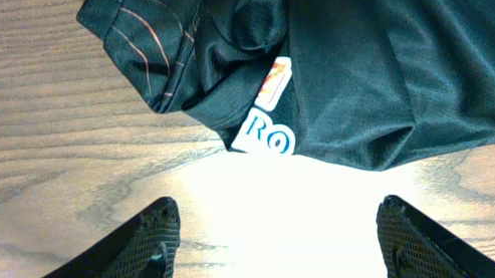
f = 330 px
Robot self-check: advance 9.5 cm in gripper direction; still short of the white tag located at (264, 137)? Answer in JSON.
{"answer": false}
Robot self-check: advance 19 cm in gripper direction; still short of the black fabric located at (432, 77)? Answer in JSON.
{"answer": false}
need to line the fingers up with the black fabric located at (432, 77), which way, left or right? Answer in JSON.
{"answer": "right"}
